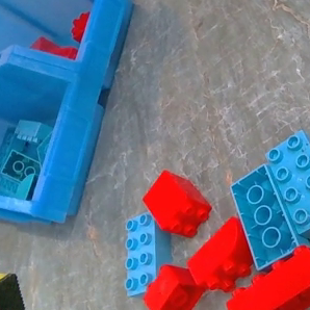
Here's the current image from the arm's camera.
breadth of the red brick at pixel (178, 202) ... 4.8cm
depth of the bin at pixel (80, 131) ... 42.9cm
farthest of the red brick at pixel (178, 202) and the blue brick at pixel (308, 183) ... the red brick
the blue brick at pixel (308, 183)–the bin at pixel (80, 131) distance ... 26.8cm
